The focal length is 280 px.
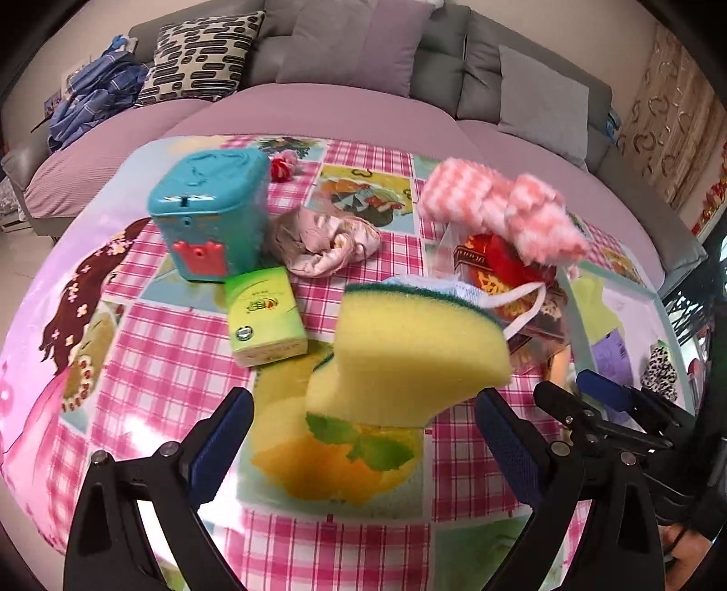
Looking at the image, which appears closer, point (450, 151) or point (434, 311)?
point (434, 311)

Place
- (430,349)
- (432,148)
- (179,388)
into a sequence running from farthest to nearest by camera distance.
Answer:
(432,148)
(179,388)
(430,349)

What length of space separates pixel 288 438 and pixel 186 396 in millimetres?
75

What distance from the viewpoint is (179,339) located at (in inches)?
6.77

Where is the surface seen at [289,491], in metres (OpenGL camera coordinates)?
(-0.042, -0.104, -0.134)

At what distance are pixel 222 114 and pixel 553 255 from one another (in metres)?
0.67

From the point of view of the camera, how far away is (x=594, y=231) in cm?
39.3

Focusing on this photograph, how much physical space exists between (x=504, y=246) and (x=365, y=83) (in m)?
0.79

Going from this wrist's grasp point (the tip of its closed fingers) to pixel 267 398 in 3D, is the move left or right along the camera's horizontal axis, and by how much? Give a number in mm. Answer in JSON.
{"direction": "left", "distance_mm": 60}

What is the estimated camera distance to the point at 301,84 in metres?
0.62

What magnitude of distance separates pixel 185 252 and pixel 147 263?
0.267 feet

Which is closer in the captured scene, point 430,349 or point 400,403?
point 430,349

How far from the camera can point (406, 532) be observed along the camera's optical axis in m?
0.13

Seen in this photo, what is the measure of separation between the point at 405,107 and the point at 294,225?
2.055 ft

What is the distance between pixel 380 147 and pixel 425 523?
457mm

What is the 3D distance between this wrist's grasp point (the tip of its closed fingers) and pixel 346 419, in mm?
43

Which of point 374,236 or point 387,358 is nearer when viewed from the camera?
point 387,358

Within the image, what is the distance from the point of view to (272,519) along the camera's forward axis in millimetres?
122

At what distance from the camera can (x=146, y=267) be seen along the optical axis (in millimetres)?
200

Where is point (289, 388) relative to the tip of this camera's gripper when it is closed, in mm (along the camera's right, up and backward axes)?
(-47, -14, -40)

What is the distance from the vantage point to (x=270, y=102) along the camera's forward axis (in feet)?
1.66

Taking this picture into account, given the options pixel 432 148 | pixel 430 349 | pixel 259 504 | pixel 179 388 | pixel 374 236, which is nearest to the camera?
pixel 430 349

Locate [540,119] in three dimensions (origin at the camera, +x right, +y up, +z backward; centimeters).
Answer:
(60.4, 65.4, -62.5)

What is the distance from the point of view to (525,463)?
0.07 m

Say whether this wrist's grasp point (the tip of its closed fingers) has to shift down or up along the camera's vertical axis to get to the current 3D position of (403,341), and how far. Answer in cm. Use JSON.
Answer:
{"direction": "up", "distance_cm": 2.5}

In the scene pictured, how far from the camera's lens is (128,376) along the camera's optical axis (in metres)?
0.15

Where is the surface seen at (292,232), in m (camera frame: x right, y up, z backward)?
(-0.058, 0.066, -0.221)
